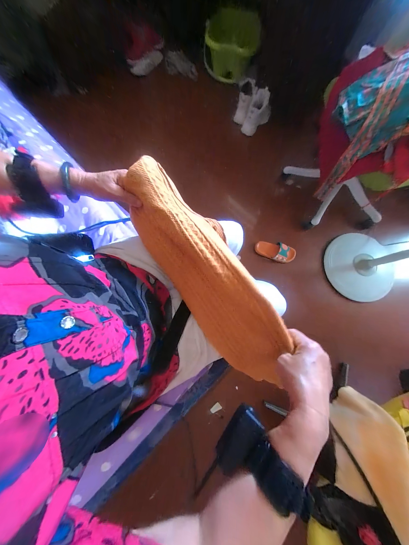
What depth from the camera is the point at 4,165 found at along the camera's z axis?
0.28 meters

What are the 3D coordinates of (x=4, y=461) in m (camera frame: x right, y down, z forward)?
(-0.127, 0.120, 0.113)

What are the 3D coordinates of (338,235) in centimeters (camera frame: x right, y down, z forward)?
(78.4, -21.6, 104.3)

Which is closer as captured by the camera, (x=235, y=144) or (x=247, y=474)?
(x=247, y=474)

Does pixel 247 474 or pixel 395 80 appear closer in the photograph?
pixel 247 474

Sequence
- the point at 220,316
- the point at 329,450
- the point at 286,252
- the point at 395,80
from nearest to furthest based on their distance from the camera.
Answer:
the point at 220,316 → the point at 329,450 → the point at 395,80 → the point at 286,252

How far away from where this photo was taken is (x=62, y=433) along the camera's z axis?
0.469 feet

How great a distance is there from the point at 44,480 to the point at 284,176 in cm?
140.1

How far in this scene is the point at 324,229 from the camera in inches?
41.54

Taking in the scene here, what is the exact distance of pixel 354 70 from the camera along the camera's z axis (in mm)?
711

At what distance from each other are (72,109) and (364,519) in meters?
2.05

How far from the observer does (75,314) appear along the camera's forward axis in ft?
0.61

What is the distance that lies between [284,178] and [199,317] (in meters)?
1.16

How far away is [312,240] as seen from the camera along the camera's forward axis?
42.47 inches

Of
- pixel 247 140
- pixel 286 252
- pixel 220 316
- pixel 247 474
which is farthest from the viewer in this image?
pixel 247 140

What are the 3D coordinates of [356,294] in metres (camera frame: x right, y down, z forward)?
(0.820, 0.117, 0.963)

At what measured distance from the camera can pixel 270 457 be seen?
0.20 metres

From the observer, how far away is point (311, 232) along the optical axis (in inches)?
42.60

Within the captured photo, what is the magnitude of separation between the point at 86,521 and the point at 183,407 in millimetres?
340

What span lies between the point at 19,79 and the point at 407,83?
5.729 ft

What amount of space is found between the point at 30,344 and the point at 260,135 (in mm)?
1488

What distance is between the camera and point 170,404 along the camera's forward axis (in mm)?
421
